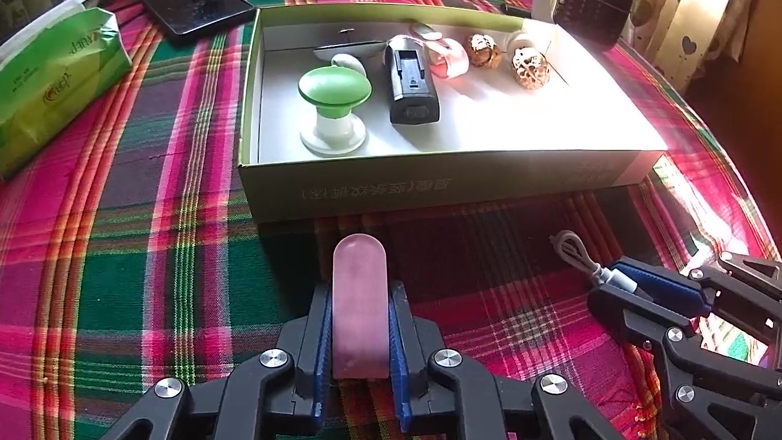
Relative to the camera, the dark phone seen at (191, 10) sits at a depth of 0.251m.
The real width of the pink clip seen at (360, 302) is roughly 0.017m.
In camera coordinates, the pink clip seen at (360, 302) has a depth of 0.104m.
